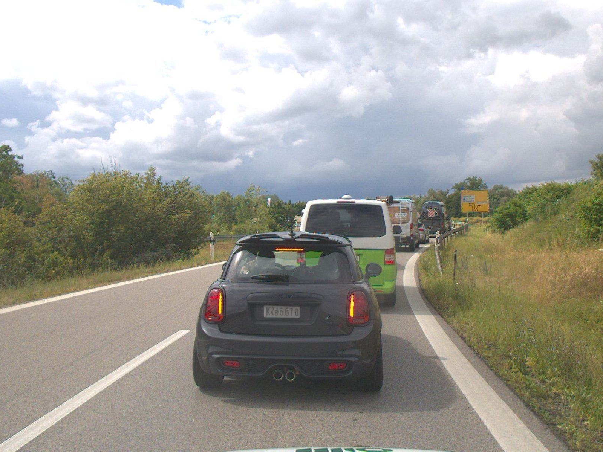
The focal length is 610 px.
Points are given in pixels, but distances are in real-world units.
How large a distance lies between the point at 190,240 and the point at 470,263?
50.7ft

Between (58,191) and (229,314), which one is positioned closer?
(229,314)

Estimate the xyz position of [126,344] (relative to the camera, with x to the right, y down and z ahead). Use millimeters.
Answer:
(-2216, 1431, 7751)

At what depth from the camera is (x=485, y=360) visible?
6970 millimetres

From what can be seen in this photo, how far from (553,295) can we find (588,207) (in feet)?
41.5

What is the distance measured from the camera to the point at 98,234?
2796cm

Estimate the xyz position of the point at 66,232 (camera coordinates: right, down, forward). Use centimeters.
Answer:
(-1059, 30, 2767)

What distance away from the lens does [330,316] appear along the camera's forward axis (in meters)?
5.19

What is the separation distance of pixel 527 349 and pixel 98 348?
5149mm

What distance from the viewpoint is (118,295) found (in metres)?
12.7

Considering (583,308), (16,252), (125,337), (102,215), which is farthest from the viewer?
(102,215)

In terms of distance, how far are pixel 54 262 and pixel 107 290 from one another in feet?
32.5

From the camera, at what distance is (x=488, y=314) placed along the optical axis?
31.9 ft

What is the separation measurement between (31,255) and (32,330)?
552 inches

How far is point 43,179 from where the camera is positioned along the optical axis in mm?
66264

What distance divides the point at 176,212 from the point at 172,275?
53.7 ft

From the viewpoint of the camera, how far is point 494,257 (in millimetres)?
22298

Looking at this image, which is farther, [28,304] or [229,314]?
[28,304]

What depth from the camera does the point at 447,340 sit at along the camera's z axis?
799 cm

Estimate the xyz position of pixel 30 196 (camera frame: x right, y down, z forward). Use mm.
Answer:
(-29705, -3073, 67218)

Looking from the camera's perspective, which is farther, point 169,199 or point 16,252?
point 169,199

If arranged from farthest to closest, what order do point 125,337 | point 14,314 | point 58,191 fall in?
1. point 58,191
2. point 14,314
3. point 125,337

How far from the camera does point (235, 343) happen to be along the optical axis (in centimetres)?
517
